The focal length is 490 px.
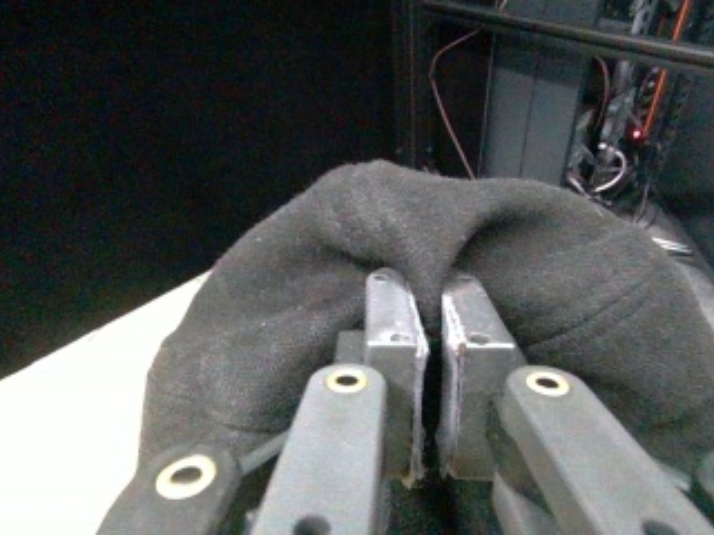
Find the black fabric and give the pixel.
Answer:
(523, 257)

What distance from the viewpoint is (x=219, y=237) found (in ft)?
4.220

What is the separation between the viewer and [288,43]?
3.756ft

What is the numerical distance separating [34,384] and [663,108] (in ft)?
5.627

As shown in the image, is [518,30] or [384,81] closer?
[518,30]

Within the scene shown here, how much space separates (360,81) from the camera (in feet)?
4.328

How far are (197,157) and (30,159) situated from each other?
33.0cm

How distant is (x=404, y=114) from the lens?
1370mm

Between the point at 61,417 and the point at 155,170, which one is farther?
the point at 155,170

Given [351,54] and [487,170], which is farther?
[487,170]

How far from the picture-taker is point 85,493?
40.9 cm

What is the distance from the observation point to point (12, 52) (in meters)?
0.844

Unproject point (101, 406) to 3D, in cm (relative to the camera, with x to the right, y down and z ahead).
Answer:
(-24.7, 13.5, 47.3)

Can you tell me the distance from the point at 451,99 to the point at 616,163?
0.589 metres

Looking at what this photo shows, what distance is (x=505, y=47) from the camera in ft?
3.936

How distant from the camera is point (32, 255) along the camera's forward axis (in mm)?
1020

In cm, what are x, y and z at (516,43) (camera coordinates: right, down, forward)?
(39.1, -55.0, 117.3)

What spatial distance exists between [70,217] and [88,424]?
0.715 meters
